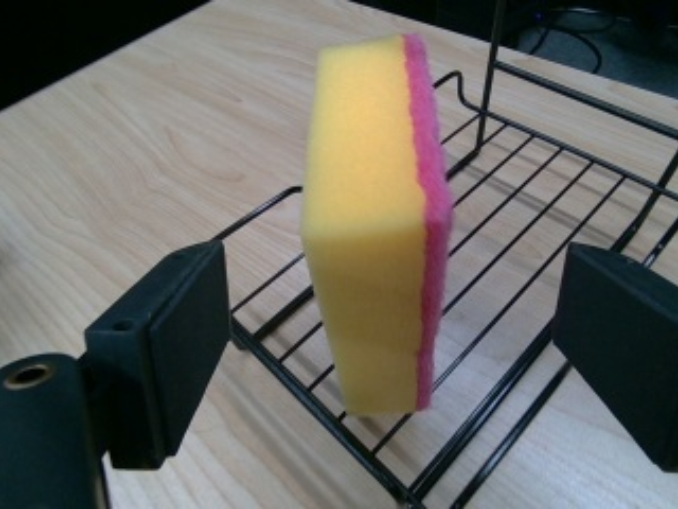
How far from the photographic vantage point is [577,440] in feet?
0.617

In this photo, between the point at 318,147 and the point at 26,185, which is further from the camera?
the point at 26,185

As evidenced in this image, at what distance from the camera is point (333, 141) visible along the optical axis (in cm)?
10.3

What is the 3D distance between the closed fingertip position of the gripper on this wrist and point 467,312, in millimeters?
133

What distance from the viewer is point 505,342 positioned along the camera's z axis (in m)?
0.219

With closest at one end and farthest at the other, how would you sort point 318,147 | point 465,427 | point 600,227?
point 318,147
point 465,427
point 600,227

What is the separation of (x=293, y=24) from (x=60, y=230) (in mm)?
283

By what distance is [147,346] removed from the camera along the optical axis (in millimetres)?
69

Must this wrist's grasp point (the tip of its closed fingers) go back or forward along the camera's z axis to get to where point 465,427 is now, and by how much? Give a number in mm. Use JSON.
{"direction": "forward", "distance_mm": 84}

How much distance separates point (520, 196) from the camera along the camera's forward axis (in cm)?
27.4

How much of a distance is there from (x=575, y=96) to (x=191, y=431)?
9.73 inches

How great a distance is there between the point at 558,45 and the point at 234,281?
5.405 feet

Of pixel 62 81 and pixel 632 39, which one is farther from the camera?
pixel 632 39

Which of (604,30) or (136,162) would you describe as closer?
(136,162)

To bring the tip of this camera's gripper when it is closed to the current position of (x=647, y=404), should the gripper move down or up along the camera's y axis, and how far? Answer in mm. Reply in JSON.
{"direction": "down", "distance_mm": 18}

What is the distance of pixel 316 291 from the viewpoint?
0.103 metres

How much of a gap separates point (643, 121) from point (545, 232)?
7.3 cm

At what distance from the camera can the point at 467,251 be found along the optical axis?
25.5 cm

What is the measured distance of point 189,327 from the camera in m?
0.081

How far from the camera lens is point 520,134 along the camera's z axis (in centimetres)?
30.8

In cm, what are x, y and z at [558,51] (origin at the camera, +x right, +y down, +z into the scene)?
(72.8, -67.1, 149.2)

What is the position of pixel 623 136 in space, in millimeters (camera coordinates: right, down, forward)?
(188, -77, 295)

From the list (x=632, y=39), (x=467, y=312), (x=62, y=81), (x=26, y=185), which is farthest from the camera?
(x=632, y=39)

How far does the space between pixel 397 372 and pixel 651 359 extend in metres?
0.074

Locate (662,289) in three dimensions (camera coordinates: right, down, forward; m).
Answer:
(0.055, 0.006, 0.076)

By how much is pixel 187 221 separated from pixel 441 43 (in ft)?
0.868

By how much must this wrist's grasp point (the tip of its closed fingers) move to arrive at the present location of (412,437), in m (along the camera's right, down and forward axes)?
(0.019, 0.073, 0.086)
